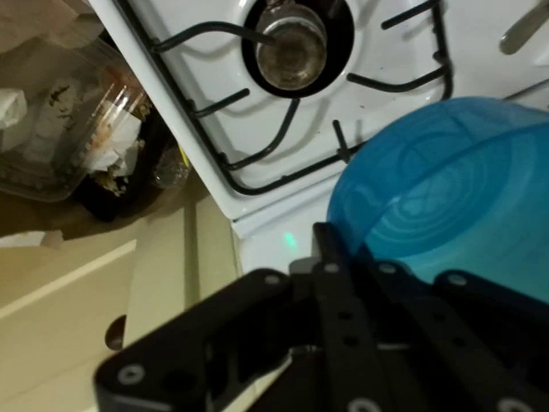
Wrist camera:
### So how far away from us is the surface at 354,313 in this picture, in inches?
3.9 in

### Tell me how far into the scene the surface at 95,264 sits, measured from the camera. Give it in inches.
37.4 in

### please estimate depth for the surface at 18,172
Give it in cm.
53.5 cm

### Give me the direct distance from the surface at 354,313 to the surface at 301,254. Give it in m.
0.304 m

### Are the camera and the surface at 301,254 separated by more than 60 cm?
nope

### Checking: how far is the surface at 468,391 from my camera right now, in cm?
7.5 cm

